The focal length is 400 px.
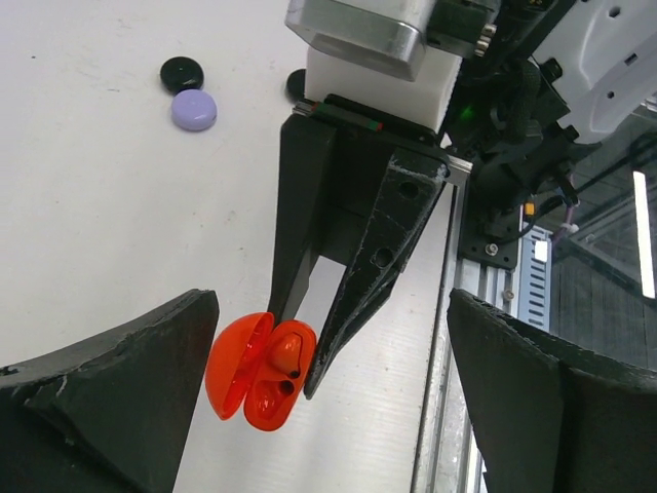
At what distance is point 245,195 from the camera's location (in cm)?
43.6

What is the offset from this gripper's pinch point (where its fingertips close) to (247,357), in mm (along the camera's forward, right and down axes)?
(12, -33, 25)

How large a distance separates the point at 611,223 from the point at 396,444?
39.9 centimetres

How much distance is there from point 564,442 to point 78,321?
393 millimetres

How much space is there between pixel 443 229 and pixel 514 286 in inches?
4.00

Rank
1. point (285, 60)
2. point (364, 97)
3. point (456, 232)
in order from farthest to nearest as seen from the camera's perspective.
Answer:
point (285, 60) → point (456, 232) → point (364, 97)

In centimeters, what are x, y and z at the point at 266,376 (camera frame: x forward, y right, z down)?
(16.9, -2.6, 5.3)

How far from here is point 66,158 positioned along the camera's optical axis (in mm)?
415

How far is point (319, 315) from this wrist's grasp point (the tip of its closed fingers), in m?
0.256

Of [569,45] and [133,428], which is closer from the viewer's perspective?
[133,428]

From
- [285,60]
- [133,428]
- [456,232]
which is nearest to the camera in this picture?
[133,428]

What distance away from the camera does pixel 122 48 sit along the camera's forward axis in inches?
18.92

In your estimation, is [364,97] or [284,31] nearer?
[364,97]

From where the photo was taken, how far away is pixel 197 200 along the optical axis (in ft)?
1.389

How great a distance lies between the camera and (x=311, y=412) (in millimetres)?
365

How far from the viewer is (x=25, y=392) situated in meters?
0.061

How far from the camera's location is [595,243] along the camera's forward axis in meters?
0.498

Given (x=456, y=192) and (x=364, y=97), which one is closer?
(x=364, y=97)

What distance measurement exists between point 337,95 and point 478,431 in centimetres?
13.5

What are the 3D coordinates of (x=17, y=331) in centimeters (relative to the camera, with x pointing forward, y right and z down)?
(34.7, -27.1, 7.0)

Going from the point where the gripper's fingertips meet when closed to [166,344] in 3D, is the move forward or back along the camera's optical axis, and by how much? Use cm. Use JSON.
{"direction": "back", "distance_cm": 4.1}

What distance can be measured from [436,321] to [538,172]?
17.9cm

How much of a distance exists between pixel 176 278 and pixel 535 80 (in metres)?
0.335

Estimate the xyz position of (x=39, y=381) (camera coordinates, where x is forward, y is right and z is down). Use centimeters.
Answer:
(6.6, -4.8, 2.2)

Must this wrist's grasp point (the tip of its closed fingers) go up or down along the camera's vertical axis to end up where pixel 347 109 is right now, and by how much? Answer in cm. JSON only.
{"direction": "up", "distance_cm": 7.7}

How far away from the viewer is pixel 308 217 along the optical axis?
0.179 meters

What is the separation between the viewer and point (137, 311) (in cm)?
37.1
